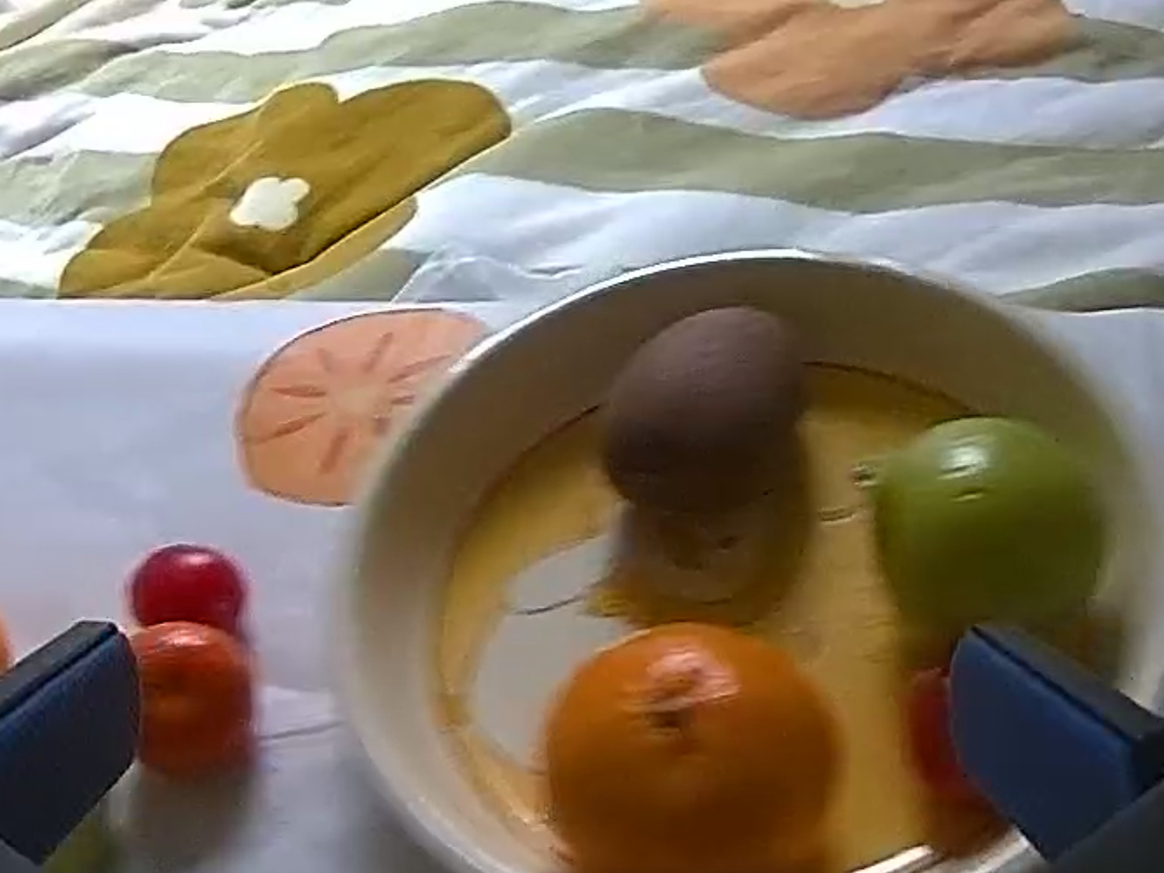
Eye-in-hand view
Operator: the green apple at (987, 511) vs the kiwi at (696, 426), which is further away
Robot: the kiwi
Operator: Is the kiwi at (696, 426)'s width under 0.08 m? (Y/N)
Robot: Y
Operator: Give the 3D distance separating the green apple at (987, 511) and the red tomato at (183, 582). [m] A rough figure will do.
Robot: 0.20 m
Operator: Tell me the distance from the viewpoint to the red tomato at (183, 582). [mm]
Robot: 334 mm
